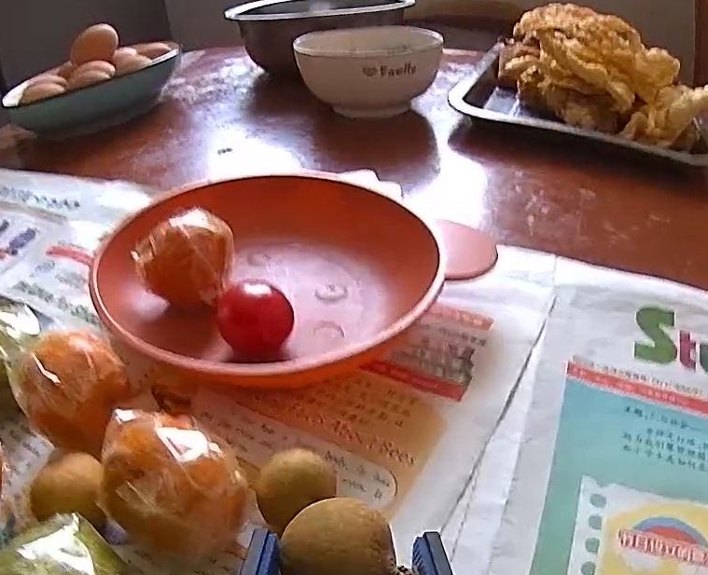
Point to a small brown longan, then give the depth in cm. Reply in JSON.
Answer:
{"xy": [339, 557], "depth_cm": 10.5}

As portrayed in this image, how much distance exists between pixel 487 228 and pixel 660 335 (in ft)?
0.352

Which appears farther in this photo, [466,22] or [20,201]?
[466,22]

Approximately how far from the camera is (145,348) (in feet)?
0.610

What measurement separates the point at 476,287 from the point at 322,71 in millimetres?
236

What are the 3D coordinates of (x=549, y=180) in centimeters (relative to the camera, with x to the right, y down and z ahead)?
(11.9, -7.0, 33.6)

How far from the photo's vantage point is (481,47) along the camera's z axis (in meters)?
1.155

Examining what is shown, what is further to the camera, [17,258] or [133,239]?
[17,258]

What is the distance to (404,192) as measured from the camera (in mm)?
325

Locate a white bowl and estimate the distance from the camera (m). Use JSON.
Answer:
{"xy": [368, 65], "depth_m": 0.381}

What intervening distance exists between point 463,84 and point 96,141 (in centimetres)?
31.1

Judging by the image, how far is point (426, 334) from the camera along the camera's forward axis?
0.722 ft

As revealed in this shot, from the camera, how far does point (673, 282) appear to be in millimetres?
250

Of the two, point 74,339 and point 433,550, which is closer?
point 433,550

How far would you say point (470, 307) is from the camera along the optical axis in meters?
0.232

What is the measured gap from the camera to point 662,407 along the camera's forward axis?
0.606 feet

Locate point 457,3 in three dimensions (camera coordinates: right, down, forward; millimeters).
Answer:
(217, -621, 1111)

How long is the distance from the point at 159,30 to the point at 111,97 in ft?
2.933

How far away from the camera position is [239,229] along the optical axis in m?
0.282

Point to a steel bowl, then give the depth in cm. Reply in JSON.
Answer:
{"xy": [318, 17], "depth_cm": 47.0}
